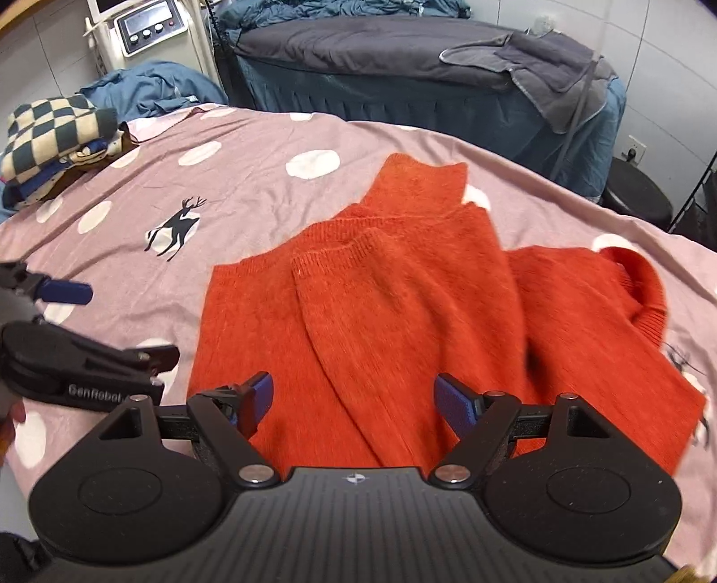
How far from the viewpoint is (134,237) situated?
35.0 cm

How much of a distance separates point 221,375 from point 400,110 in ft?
2.748

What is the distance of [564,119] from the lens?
54.8 cm

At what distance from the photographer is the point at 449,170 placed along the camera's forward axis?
37.0cm

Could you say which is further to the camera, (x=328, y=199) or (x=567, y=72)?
(x=567, y=72)

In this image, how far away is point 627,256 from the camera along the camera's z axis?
0.247m

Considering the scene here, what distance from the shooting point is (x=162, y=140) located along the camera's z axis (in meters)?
0.488

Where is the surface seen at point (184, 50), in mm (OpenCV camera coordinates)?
(-560, -789, 764)

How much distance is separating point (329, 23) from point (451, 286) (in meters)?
1.254

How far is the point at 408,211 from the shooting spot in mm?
340

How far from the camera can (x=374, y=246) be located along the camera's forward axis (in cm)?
24.2

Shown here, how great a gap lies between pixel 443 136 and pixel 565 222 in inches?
7.65

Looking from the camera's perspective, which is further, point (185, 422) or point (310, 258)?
point (310, 258)

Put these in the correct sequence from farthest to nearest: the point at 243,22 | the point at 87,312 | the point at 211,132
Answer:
the point at 243,22 > the point at 211,132 > the point at 87,312

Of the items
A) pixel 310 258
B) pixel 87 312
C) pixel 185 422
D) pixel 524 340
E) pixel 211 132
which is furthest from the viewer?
pixel 211 132

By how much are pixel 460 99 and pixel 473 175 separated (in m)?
0.423

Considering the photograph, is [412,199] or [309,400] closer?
[309,400]

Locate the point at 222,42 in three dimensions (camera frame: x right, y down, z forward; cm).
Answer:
(-58.2, -108.2, 105.8)

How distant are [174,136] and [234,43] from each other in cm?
97.7

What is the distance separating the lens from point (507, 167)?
0.363 m

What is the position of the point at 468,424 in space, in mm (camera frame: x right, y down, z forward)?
(36, 42, 97)

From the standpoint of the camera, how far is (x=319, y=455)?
17.2 cm

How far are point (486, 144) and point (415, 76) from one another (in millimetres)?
241
